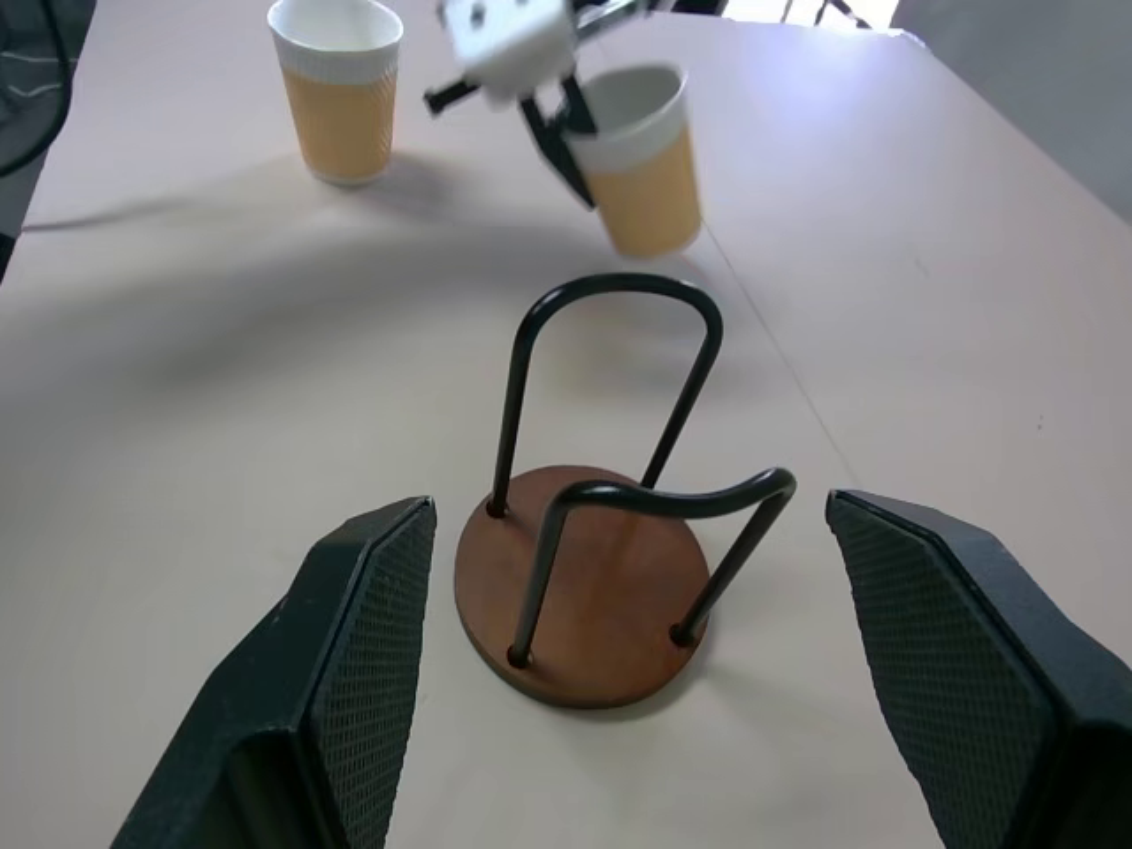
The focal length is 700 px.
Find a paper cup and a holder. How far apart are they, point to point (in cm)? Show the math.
Paper cup: at (312, 27), depth ≈ 41.3 cm
Holder: at (630, 600), depth ≈ 26.5 cm
Gap in the image plane ≈ 35.1 cm
Depth gap = 41.3 - 26.5 = 14.8 cm
Distance = sqrt(gap in the image plane^2 + depth gap^2) = sqrt(35.1^2 + 14.8^2) = 38.1 cm
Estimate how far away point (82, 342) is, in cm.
31.1
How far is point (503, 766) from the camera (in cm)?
22.9
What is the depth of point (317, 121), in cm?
39.8
